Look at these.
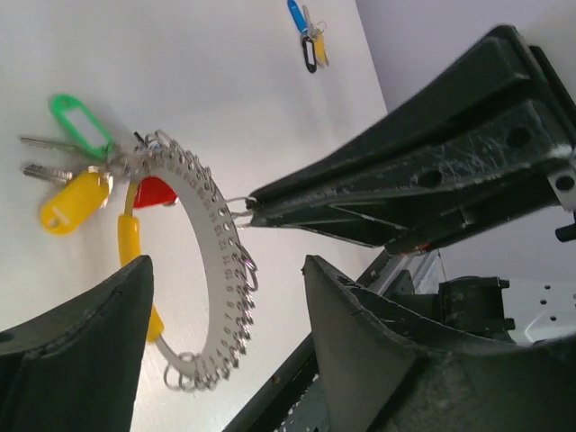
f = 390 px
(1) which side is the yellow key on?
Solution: Left.
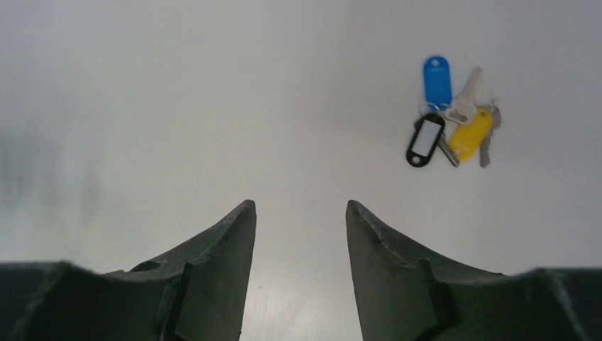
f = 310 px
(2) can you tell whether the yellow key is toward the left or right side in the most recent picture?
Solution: Right.
